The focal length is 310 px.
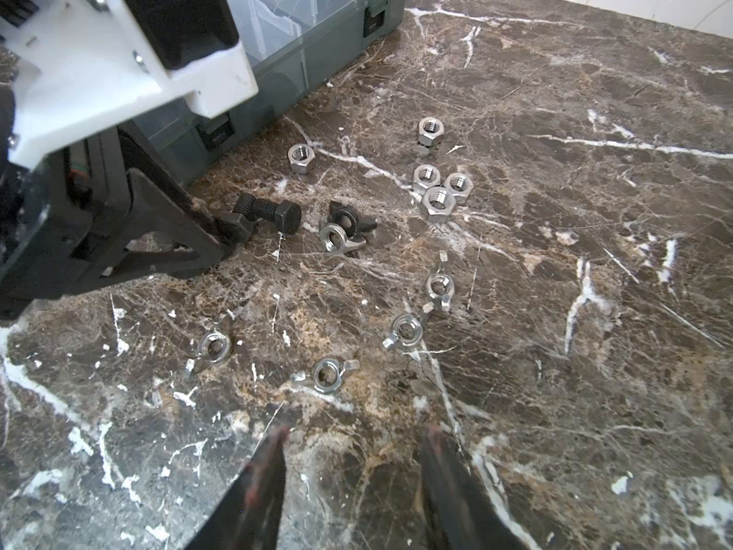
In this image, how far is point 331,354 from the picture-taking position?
0.197 meters

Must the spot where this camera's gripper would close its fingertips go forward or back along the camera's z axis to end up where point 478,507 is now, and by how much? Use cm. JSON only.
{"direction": "back", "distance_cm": 2.9}

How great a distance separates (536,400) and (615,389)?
50 millimetres

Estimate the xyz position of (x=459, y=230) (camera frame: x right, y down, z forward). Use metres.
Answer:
(0.070, -0.032, 0.238)

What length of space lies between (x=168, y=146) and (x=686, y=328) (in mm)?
366

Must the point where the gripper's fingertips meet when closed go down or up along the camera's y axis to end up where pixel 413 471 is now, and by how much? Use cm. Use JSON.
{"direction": "down", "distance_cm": 5.2}

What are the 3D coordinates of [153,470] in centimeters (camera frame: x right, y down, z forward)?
(-12.0, 10.2, 16.7)

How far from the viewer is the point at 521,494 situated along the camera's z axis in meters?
0.172

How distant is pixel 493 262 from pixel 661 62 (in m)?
0.300

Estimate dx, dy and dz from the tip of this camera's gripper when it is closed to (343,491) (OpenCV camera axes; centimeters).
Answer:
(-0.9, 6.0, 7.3)

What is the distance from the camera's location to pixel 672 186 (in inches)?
10.31

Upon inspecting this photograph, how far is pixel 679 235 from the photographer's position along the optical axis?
0.798 ft

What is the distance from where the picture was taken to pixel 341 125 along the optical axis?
0.912 feet

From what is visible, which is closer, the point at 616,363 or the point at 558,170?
the point at 616,363

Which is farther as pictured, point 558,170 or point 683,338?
point 558,170

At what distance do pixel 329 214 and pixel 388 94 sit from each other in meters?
0.144

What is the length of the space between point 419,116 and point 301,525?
0.298 m

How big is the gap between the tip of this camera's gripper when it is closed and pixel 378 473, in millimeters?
94

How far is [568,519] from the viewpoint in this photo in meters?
0.169

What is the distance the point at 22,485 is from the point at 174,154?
203 millimetres

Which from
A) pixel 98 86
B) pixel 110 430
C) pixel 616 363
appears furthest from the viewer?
pixel 616 363

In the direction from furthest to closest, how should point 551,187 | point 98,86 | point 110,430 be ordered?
1. point 551,187
2. point 110,430
3. point 98,86

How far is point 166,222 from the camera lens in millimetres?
145

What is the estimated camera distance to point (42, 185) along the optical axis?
10.1 centimetres

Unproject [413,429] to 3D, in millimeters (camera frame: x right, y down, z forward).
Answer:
(27, 84, 182)

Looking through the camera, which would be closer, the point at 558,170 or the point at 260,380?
the point at 260,380

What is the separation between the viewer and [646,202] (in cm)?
25.4
